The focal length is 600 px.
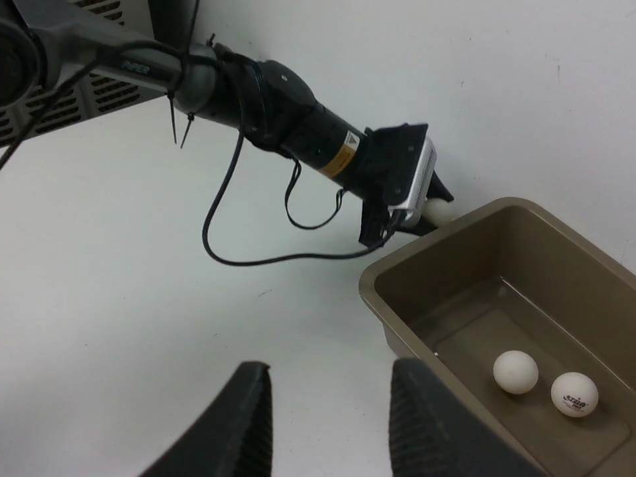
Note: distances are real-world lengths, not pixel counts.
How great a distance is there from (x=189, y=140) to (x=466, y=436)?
0.802 metres

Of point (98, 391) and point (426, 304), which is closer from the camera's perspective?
point (98, 391)

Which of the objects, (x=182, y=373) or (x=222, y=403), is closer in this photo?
(x=222, y=403)

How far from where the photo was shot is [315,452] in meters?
0.538

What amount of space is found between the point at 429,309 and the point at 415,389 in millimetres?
562

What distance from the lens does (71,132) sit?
0.845 meters

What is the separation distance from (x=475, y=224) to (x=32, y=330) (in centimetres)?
46.9

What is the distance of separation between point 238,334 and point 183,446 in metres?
0.547

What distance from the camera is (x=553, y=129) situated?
1.935ft

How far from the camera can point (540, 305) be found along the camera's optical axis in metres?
0.657

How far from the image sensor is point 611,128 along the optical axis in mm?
539

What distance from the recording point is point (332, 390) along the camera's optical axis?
1.912ft

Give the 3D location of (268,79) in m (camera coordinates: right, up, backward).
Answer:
(-0.042, 0.137, -0.518)

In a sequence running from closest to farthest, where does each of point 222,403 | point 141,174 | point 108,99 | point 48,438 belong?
point 222,403
point 48,438
point 141,174
point 108,99

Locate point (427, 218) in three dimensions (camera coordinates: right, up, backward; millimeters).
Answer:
(120, 22, -662)

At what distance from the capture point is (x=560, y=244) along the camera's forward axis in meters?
0.613

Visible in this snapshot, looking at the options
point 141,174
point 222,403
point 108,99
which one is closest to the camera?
point 222,403

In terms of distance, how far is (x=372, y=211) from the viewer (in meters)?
0.602

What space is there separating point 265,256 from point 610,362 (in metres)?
0.382

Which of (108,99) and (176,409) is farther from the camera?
(108,99)

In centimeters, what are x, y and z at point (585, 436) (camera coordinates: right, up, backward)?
(24.8, -18.4, -55.8)

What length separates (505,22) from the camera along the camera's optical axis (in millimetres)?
587

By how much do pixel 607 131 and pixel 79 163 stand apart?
2.064 ft
